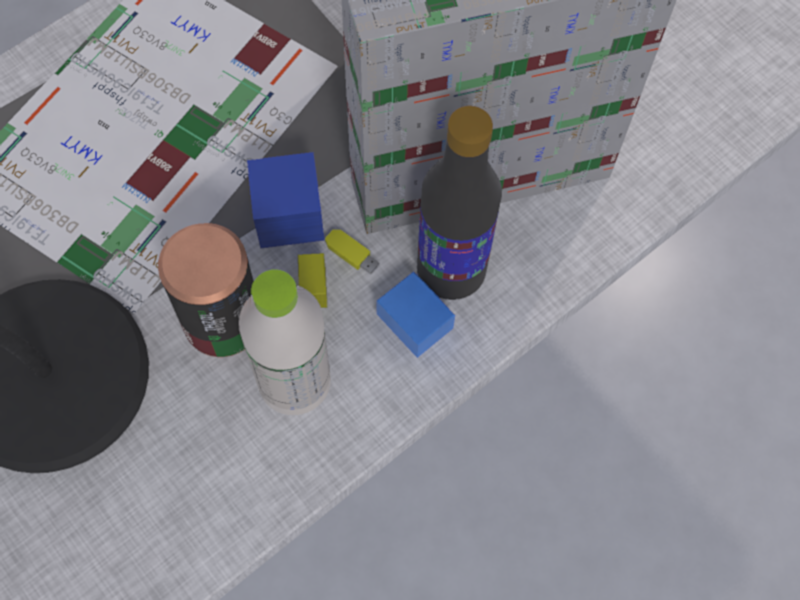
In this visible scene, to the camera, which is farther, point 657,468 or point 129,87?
point 657,468

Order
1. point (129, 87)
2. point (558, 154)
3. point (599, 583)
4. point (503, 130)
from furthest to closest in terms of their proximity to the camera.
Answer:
point (599, 583), point (129, 87), point (558, 154), point (503, 130)

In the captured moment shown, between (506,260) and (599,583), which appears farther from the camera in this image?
(599,583)

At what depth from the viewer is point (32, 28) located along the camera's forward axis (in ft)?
5.940

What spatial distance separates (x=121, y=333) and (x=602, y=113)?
42.5 centimetres

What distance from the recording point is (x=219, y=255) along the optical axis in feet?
2.758

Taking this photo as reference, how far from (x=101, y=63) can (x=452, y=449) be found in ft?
2.440

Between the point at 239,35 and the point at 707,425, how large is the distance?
875 mm

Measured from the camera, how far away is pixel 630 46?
0.817m

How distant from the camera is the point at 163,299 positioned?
959 millimetres

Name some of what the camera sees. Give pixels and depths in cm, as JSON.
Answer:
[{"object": "cube", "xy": [285, 200], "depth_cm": 93.3}]

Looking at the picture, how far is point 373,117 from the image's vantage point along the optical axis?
813 mm

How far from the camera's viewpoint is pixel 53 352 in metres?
0.919

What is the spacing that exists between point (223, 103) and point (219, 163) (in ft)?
0.204

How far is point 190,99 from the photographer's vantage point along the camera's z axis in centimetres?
103.4

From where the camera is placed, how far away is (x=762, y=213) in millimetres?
1699

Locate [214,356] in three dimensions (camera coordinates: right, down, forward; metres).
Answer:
(-0.152, 0.046, 0.934)

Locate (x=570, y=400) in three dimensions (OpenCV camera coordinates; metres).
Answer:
(0.237, 0.140, 1.582)
